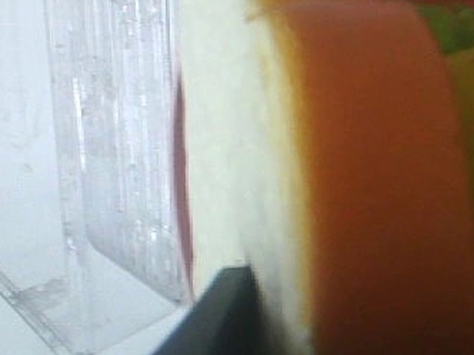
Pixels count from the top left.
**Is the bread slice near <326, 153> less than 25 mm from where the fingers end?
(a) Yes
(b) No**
b

